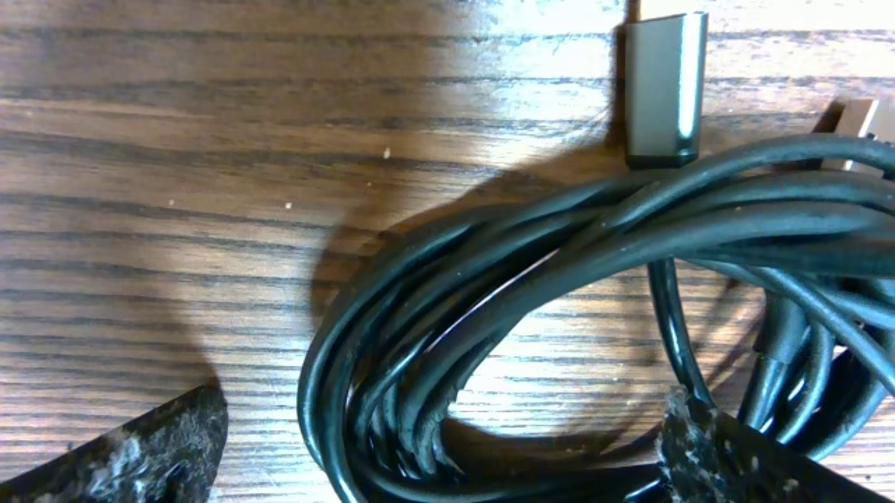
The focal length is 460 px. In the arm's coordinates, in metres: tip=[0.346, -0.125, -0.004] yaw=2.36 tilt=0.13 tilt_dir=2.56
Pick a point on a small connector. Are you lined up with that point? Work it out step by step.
Small connector: pixel (869, 113)
Spot straight below the gripper: (444, 413)
Error right in the image ≈ 0.073 m
Error up in the image ≈ 0.061 m
Image right, in the arm's axes = (cos(yaw), sin(yaw)) = (cos(2.36), sin(2.36)) = (-0.710, 0.704)
Image up, in the arm's axes = (-sin(yaw), cos(yaw)) = (-0.704, -0.710)
Move = error right · image right + error up · image up = 0.073 · (-0.710, 0.704) + 0.061 · (-0.704, -0.710) = (-0.095, 0.008) m
Goal = tip + move = (0.346, -0.125) + (-0.095, 0.008) = (0.251, -0.117) m
Length of the move = √((-0.095)² + 0.008²) = 0.095 m
Lined up (within 0.02 m)? 0.095 ≥ 0.02, so no
